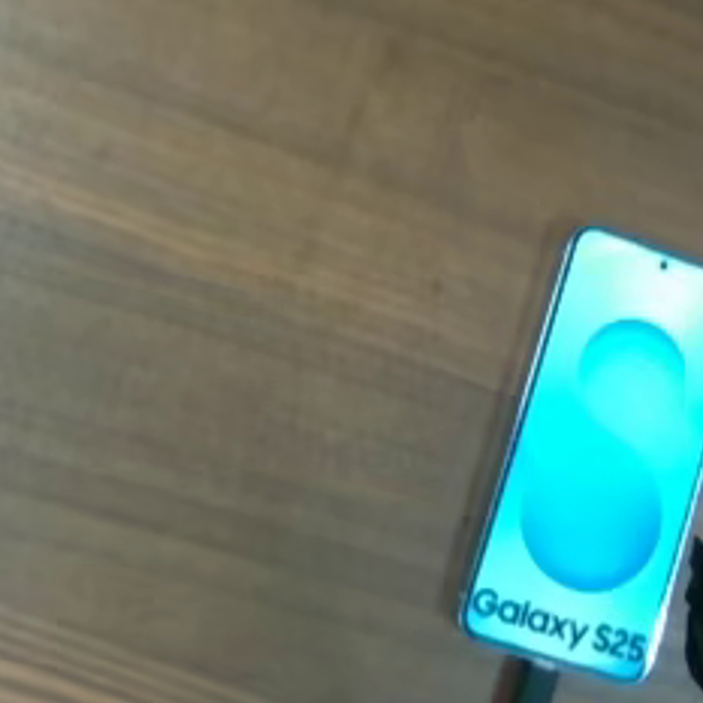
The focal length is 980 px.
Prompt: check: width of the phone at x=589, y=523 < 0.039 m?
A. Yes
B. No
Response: B

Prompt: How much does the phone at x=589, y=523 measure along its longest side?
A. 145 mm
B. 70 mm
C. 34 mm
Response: A

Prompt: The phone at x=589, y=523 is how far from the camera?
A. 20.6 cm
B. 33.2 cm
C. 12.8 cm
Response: B

